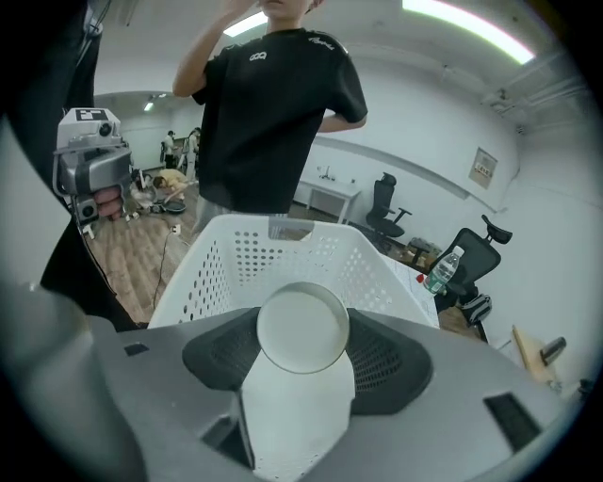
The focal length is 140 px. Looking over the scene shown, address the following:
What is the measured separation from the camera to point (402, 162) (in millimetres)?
1852

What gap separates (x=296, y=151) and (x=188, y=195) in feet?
11.291

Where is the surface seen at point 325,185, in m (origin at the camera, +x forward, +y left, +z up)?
(1.880, -0.317, 0.772)

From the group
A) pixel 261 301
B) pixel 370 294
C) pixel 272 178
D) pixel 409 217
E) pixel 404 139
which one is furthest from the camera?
pixel 409 217

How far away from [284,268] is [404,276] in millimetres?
523

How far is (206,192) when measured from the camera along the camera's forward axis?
42.6cm

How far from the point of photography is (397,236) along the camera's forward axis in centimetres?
182.4

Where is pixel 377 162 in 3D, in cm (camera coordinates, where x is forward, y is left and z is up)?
(205.0, -125.2, 133.1)

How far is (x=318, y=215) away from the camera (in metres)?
2.786

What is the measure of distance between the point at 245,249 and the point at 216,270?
0.066 m

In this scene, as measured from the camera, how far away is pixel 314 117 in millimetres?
324

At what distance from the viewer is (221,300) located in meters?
0.222

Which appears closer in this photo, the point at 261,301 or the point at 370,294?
the point at 370,294

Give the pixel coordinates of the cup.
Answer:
(302, 329)

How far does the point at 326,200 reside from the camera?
2.759m

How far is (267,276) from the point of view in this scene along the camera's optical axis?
0.288 m

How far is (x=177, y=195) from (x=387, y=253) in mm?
4198

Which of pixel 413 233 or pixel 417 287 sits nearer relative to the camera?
pixel 417 287
